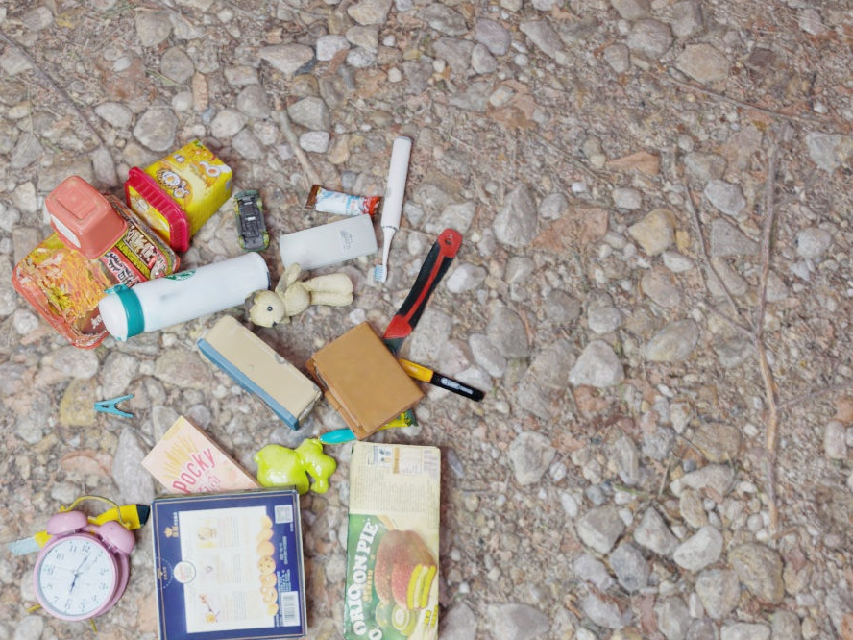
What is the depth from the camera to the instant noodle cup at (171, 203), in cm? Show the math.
Edges: (210, 151), (147, 224)
Actual span across the view ≈ 13.5 cm
Apparent span = √((210 − 147)² + (224 − 151)²) = 96 px
Focal length ≈ 880 px
Depth = focal length × actual span ÷ apparent span = 880 × 13.5 ÷ 96 = 123.8 cm
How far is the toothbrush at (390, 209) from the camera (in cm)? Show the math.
Edges: (404, 136), (380, 283)
Actual span across the view ≈ 21.2 cm
Apparent span = √((404 − 380)² + (283 − 136)²) = 149 px
Depth = focal length × actual span ÷ apparent span = 880 × 21.2 ÷ 149 = 125.2 cm
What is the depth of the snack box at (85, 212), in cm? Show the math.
Edges: (56, 186), (111, 246)
Actual span across the view ≈ 10.6 cm
Apparent span = √((111 − 56)² + (246 − 186)²) = 81 px
Depth = focal length × actual span ÷ apparent span = 880 × 10.6 ÷ 81 = 115.2 cm
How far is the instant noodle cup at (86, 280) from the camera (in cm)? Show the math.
Edges: (42, 318), (143, 222)
Actual span across the view ≈ 19.1 cm
Apparent span = √((143 − 42)² + (318 − 222)²) = 139 px
Depth = focal length × actual span ÷ apparent span = 880 × 19.1 ÷ 139 = 120.9 cm
